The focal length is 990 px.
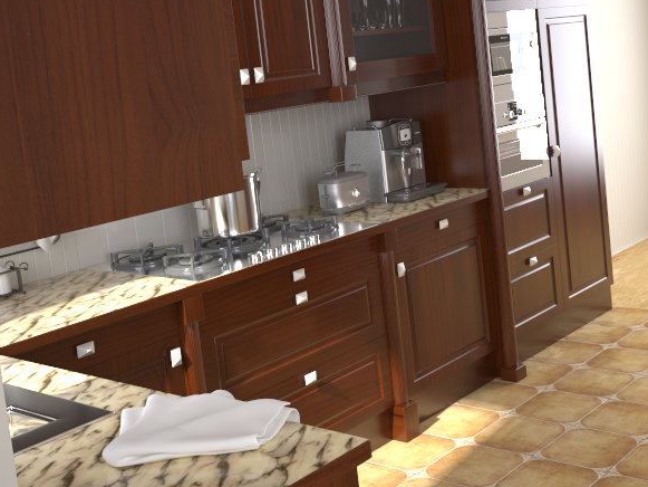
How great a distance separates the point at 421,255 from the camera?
3744mm

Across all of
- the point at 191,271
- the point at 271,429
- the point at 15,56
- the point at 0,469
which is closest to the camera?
the point at 0,469

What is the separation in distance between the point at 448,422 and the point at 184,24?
2.71 meters

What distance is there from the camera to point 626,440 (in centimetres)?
342

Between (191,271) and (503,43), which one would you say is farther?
(503,43)

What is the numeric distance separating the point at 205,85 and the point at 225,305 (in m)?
1.73

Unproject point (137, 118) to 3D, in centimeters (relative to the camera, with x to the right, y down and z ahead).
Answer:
(-24, -16, 131)

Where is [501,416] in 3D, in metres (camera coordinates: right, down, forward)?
(0.68, 0.65, 3.79)

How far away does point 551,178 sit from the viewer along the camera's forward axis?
14.5 feet

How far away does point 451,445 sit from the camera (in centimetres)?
359

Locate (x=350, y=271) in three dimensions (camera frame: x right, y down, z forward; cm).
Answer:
(9, 10, 346)

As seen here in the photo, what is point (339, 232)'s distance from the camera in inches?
135

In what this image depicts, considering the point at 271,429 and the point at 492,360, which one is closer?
the point at 271,429

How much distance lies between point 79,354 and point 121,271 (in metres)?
0.56

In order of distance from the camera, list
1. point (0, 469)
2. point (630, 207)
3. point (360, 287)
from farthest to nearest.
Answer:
point (630, 207), point (360, 287), point (0, 469)

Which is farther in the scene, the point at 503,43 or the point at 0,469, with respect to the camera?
the point at 503,43

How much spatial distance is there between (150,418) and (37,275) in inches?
63.4

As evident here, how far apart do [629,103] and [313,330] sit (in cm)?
367

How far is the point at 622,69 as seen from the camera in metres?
6.10

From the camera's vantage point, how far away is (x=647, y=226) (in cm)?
643

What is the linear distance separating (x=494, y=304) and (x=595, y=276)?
34.5 inches

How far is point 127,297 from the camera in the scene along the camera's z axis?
2861 mm

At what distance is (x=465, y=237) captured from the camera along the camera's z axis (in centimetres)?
395
